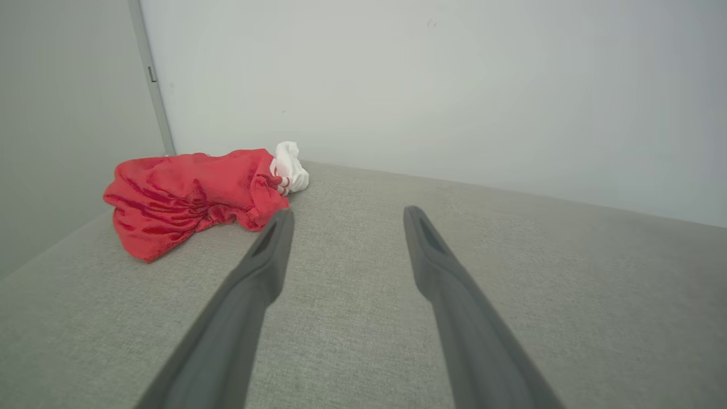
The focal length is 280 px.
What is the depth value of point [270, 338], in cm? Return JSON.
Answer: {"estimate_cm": 21.2}
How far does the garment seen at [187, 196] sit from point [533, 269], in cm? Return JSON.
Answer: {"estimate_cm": 37.3}
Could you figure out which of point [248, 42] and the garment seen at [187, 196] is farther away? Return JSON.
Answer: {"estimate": "point [248, 42]"}
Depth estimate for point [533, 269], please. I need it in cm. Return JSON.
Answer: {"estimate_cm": 29.0}
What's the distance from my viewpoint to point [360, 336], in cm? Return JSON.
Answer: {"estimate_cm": 21.7}
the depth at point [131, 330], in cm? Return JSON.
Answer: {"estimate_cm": 21.0}
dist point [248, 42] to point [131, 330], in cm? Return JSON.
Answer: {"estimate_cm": 62.0}
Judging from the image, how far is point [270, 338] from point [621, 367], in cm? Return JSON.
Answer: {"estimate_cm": 27.7}
